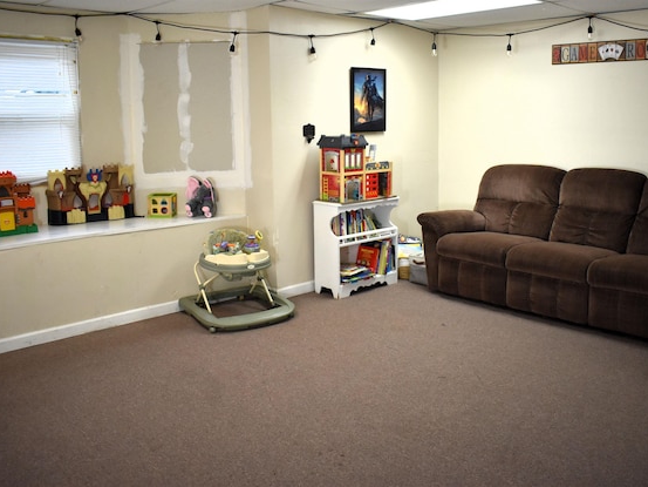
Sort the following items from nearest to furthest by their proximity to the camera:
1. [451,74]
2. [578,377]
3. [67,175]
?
[578,377]
[67,175]
[451,74]

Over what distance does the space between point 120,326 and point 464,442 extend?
2790 mm

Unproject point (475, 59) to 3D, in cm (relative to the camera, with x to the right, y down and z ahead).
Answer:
(141, -172, 650)

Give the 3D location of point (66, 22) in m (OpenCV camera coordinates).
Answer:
(-1.90, -1.63, 5.23)

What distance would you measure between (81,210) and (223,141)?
122 centimetres

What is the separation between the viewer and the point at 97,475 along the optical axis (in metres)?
3.05

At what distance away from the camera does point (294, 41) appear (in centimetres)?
551

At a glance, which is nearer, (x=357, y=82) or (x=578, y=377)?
(x=578, y=377)

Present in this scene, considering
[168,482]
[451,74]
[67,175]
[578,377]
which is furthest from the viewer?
[451,74]

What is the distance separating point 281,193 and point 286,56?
3.47 feet

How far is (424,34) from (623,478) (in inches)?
185

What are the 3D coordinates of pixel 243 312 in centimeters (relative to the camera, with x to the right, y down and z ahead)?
(-61, 52, 532)

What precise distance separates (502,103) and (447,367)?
3.13m

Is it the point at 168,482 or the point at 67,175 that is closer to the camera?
the point at 168,482

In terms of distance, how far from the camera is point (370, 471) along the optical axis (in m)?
3.03

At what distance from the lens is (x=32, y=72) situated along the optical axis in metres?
5.16

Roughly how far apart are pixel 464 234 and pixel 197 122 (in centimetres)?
235

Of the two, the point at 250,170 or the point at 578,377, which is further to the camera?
the point at 250,170

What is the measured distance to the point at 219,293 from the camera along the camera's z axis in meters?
5.50

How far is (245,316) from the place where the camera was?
4995 mm

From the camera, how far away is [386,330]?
4864 millimetres

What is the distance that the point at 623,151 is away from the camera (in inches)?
220

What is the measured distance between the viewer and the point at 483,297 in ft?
17.7
